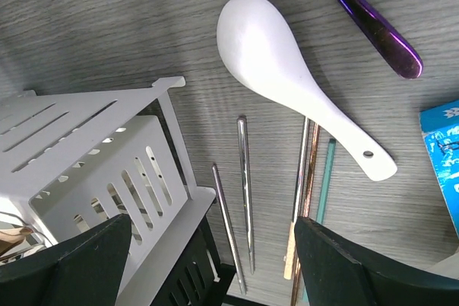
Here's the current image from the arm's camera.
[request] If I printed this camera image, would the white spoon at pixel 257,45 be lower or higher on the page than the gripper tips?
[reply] Higher
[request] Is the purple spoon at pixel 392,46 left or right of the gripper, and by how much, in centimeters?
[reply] 8.7 cm to the right
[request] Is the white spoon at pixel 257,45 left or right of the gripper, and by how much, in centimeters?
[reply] 2.3 cm to the right
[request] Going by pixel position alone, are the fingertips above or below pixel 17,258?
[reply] Above
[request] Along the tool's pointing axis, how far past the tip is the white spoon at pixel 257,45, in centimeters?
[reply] Roughly 7.2 cm
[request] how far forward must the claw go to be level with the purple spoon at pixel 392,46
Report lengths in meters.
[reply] Roughly 0.060 m
